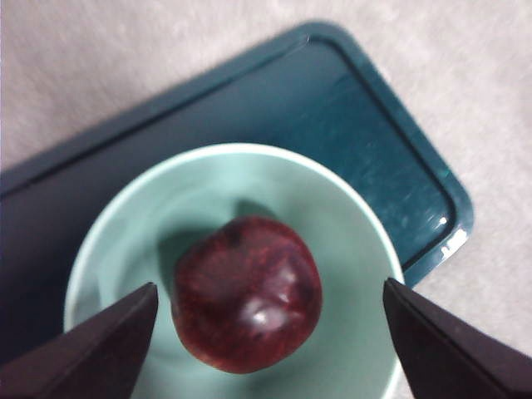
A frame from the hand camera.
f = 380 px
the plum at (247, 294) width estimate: 6.1 cm.
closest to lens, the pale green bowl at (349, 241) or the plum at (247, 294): The plum.
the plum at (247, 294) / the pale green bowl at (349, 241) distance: 5.4 cm.
